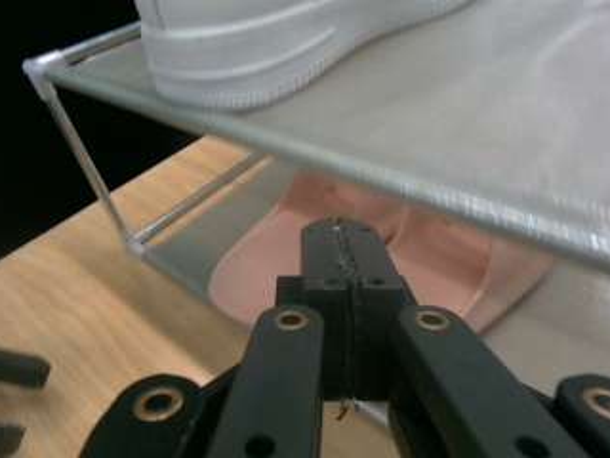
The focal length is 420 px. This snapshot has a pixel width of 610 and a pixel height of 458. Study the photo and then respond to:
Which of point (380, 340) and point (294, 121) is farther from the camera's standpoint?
point (294, 121)

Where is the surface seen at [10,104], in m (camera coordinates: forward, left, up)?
(0.943, 0.681, 0.289)

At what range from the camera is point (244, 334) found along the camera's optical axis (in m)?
0.33

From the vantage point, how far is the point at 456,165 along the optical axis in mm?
143

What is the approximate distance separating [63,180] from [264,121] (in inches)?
44.39

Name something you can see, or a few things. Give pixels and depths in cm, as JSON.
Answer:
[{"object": "pink shoes", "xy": [279, 258], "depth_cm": 33.8}]

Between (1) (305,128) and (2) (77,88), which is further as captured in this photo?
(2) (77,88)

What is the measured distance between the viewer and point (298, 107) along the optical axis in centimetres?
19.3

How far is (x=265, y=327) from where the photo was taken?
0.229 ft

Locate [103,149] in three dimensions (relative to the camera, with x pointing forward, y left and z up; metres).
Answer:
(1.065, 0.522, 0.206)

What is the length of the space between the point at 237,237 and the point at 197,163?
16.7 centimetres

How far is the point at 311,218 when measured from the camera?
37.2cm

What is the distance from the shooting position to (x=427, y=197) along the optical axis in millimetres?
131

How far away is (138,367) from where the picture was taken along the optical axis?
1.044 feet

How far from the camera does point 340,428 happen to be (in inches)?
10.39

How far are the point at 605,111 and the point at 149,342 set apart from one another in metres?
0.33

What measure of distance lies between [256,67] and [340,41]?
62 mm

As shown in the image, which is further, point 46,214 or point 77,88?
point 46,214
